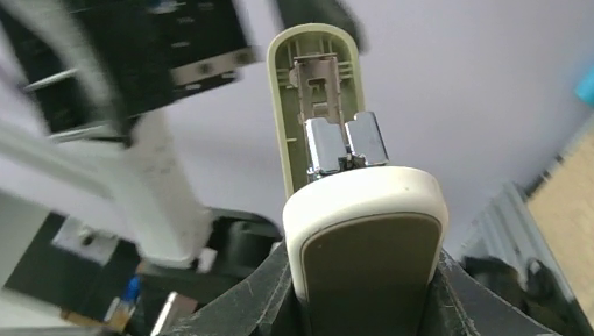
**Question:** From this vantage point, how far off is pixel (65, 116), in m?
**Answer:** Somewhere near 0.231 meters.

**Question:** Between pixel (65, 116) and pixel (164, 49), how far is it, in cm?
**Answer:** 5.7 centimeters or so.

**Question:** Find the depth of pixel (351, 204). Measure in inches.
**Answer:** That's 3.3 inches.

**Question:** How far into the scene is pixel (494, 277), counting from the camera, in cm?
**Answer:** 48.8 centimeters.

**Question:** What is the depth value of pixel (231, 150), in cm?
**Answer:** It's 79.4 centimeters away.

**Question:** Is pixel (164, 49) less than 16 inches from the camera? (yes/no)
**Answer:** Yes

